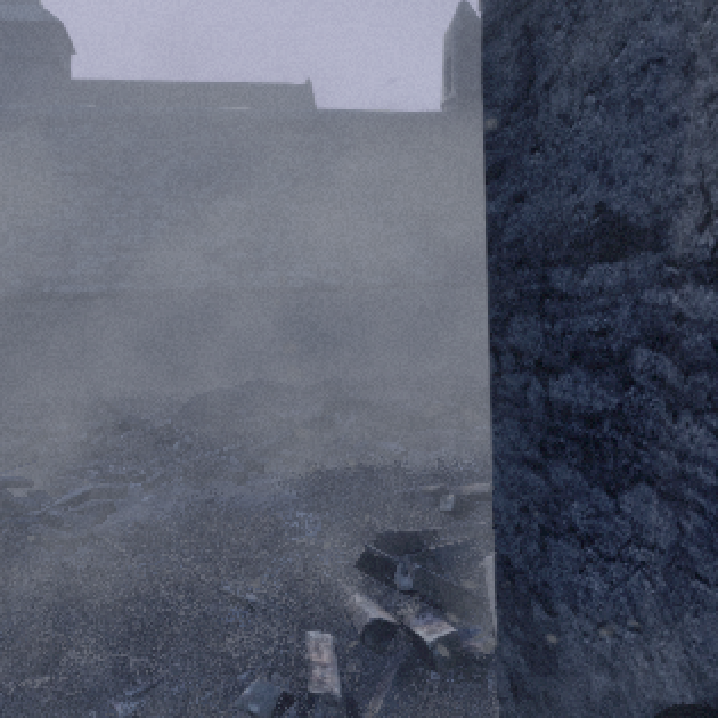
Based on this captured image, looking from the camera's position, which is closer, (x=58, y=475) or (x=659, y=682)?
(x=659, y=682)

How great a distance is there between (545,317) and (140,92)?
37623mm

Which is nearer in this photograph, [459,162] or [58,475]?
[58,475]

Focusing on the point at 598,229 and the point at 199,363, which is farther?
the point at 199,363

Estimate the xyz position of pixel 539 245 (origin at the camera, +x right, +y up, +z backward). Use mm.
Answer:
(687, 443, -2750)

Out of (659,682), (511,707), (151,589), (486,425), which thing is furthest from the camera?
(486,425)

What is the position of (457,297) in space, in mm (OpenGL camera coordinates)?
(2828, 1841, -20917)

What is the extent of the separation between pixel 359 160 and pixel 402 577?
2004 cm

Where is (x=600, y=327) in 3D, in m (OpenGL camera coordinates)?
(0.79, 0.11, -2.36)

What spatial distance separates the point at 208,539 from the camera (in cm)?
780

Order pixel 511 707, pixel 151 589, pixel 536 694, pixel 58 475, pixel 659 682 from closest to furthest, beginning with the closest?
pixel 659 682
pixel 536 694
pixel 511 707
pixel 151 589
pixel 58 475

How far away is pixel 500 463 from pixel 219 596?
4.26 meters

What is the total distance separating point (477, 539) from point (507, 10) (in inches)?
242

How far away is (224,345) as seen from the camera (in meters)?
19.7

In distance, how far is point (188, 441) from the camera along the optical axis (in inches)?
487

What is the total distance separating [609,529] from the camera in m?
2.40

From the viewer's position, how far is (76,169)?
868 inches

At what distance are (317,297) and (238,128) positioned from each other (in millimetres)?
8266

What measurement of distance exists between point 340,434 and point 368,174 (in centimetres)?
1282

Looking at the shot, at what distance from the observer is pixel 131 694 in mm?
5315

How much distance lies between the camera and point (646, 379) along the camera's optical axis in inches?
84.3

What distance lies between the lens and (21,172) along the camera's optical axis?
21685 mm

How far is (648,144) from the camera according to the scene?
6.69ft
